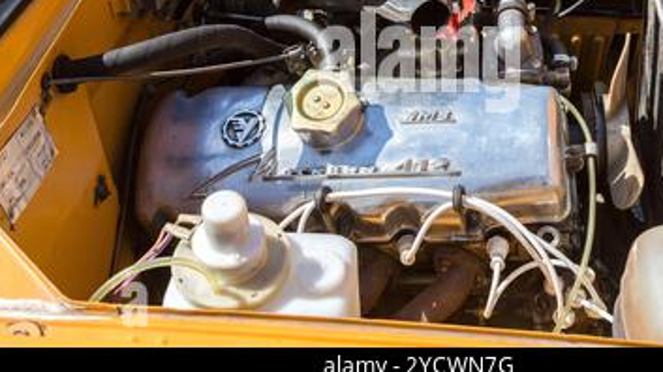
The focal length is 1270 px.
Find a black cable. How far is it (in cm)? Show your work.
Pixel: (173, 72)
Endpoints: (47, 83), (301, 53)
Size in the image = sqrt((301 - 47)^2 + (83 - 53)^2) = 256 px
Real size ≈ 28.1 cm
Depth = focal length * real size / size in the image = 1270 * 28.1 / 256 = 139.4 cm
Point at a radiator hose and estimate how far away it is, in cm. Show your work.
Pixel: (192, 46)
Endpoints: (53, 68), (323, 31)
Size in the image = sqrt((323 - 53)^2 + (68 - 31)^2) = 273 px
Real size ≈ 29.5 cm
Depth = focal length * real size / size in the image = 1270 * 29.5 / 273 = 137.2 cm
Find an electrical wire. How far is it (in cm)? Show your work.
Pixel: (440, 209)
Endpoints: (301, 205), (549, 258)
Size in the image = sqrt((549 - 301)^2 + (258 - 205)^2) = 254 px
Real size ≈ 25.8 cm
Depth = focal length * real size / size in the image = 1270 * 25.8 / 254 = 129.0 cm
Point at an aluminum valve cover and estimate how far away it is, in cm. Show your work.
Pixel: (374, 156)
Endpoints: (141, 156), (562, 153)
Size in the image = sqrt((562 - 141)^2 + (156 - 153)^2) = 421 px
Real size ≈ 45.2 cm
Depth = focal length * real size / size in the image = 1270 * 45.2 / 421 = 136.4 cm
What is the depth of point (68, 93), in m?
1.330
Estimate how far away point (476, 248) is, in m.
1.392
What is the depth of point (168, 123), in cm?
141.5
